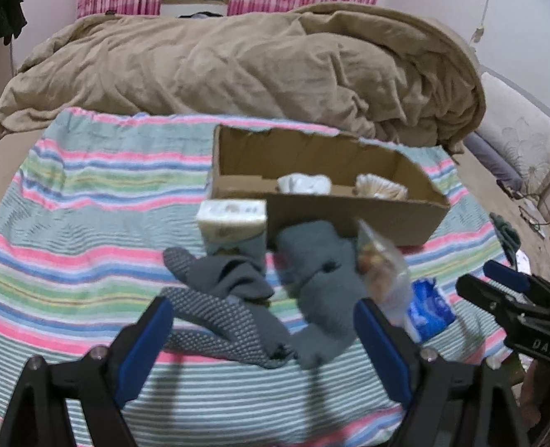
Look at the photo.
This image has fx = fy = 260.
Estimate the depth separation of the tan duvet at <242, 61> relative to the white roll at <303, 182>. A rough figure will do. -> ~126 mm
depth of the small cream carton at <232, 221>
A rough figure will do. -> ~159 mm
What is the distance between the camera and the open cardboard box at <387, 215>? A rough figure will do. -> ~221 mm
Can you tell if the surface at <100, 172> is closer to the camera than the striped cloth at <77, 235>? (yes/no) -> No
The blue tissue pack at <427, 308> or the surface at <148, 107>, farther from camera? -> The surface at <148, 107>
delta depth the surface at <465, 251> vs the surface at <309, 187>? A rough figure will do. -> ~59 mm
